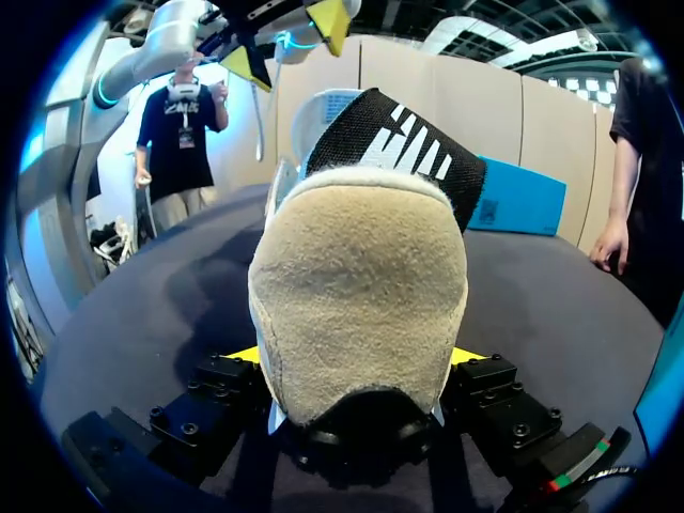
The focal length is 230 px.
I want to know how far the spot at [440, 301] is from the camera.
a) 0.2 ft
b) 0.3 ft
a

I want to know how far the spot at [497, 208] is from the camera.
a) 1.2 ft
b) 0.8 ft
a

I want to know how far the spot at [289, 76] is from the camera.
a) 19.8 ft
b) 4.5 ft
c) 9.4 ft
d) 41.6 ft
b

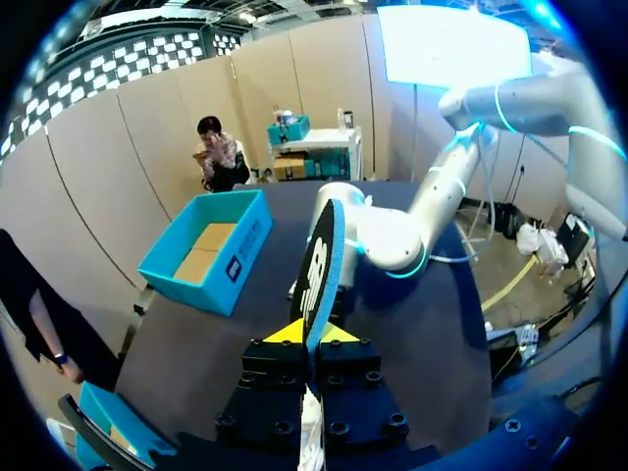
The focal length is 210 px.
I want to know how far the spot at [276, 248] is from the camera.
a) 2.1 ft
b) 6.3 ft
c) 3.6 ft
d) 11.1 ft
a

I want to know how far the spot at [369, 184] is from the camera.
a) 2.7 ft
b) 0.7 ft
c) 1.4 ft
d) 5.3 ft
a

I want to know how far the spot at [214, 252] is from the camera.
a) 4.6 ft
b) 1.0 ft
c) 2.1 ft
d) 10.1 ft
c

